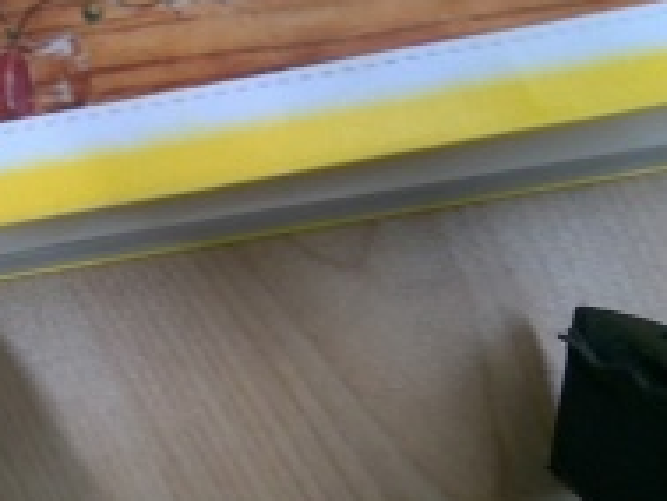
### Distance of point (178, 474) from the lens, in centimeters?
That's 9.9 cm.

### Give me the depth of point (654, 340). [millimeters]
Roughly 83 mm.

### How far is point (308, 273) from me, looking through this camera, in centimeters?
That's 10.7 cm.

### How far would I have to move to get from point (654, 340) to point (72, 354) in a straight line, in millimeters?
Around 68 mm, point to point.

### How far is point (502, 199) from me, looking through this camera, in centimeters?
That's 11.4 cm.

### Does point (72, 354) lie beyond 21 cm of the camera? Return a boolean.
false

